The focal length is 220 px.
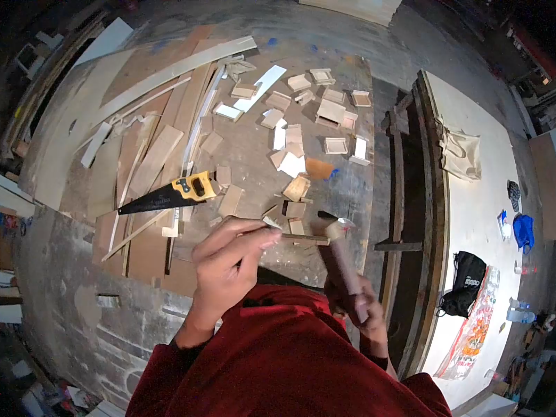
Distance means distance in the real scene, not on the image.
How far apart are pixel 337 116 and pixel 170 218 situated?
2.329 ft

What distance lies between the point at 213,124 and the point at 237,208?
0.348m

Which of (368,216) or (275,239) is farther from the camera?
(368,216)

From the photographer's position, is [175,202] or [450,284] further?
[450,284]

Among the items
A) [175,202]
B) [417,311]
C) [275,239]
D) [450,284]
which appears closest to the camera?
[275,239]

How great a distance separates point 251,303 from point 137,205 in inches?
20.90

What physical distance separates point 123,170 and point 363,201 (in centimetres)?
93.8

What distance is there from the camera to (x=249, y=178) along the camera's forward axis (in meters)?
0.753

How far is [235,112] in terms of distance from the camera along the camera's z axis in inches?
30.45

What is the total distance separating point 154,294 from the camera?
4.111 feet

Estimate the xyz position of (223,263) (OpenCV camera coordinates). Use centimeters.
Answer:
(-5.5, 5.5, 20.6)

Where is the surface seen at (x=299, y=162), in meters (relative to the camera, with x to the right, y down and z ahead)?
(0.075, -0.161, 0.749)

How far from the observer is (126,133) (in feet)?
2.300

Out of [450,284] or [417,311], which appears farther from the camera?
[417,311]

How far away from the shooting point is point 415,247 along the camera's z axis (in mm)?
1043

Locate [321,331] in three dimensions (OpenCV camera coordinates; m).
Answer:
(0.076, 0.221, 0.335)

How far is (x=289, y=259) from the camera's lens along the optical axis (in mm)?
702

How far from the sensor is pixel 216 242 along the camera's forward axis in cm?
21.4

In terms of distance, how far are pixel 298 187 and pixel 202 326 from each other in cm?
57.2

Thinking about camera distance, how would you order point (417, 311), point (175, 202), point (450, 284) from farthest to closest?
1. point (417, 311)
2. point (450, 284)
3. point (175, 202)

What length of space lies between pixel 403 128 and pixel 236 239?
165.7 centimetres

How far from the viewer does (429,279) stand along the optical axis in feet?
2.783

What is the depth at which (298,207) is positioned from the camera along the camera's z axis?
73.4cm
